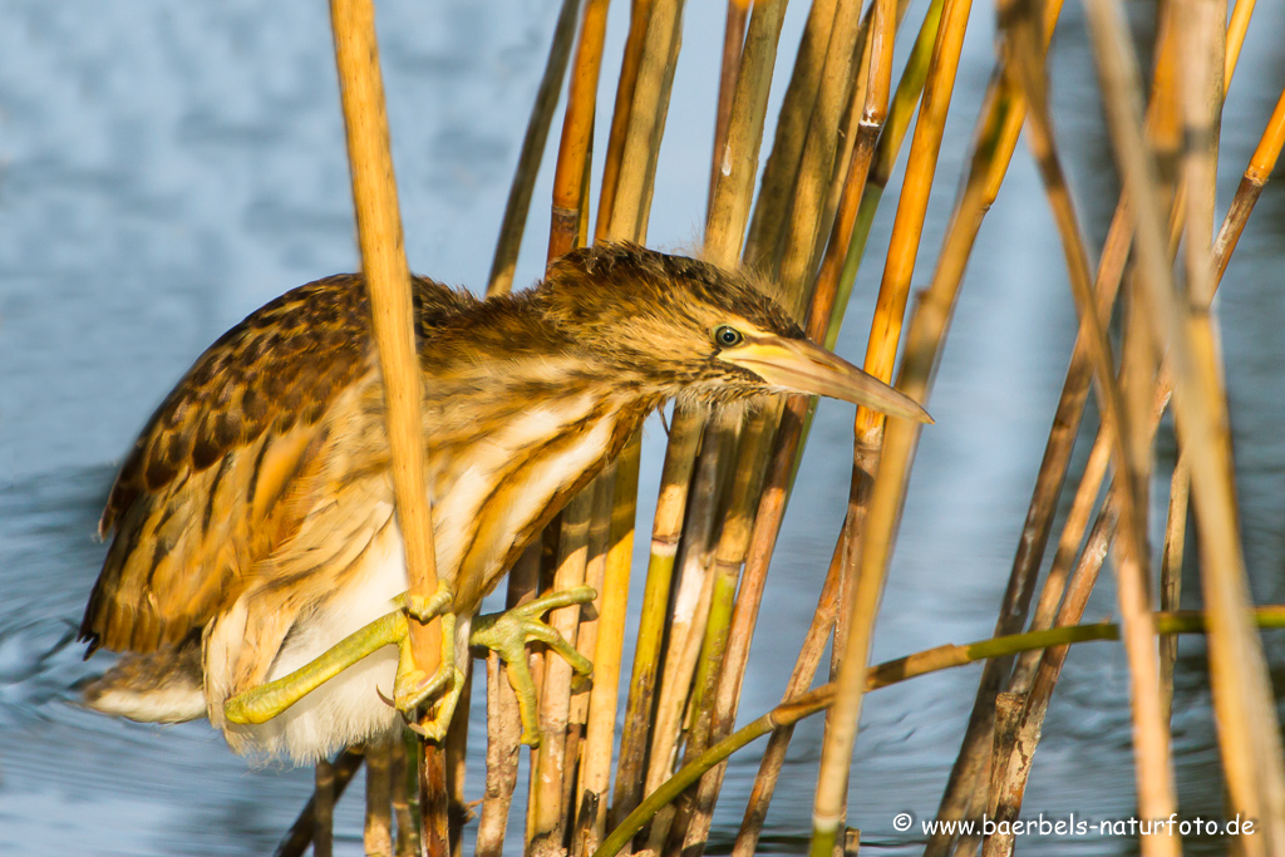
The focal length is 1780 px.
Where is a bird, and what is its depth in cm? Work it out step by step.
Location: (318, 481)
Opposite edges: (87, 654), (767, 287)
Size in pixels = √((767 - 87)² + (654 - 287)²) = 773 px
Physical size ≈ 18.0 cm
Distance from the camera = focal length × physical size / size in pixels = 1780 × 18.0 / 773 = 41.4 cm
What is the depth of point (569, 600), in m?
0.406
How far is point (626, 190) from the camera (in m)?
0.397
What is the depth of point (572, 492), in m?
0.409
